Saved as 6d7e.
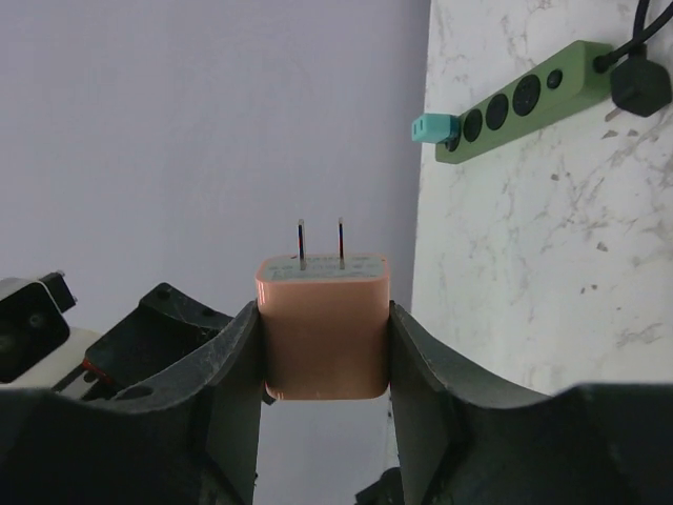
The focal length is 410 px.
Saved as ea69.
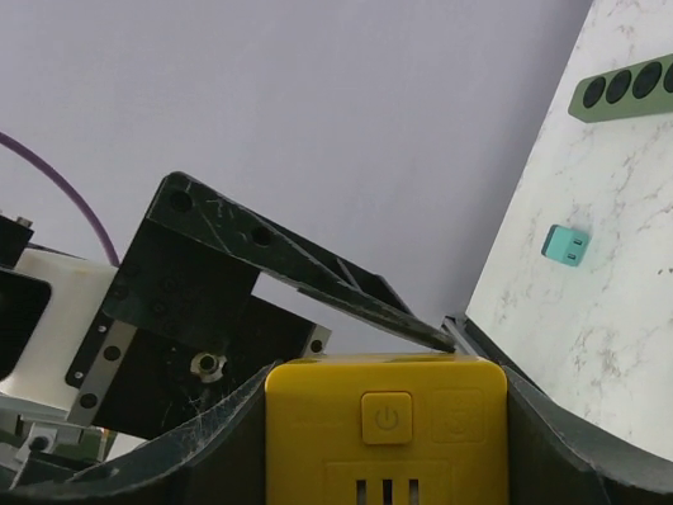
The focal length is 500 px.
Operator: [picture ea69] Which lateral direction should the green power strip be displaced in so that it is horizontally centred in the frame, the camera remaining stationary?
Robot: Left.
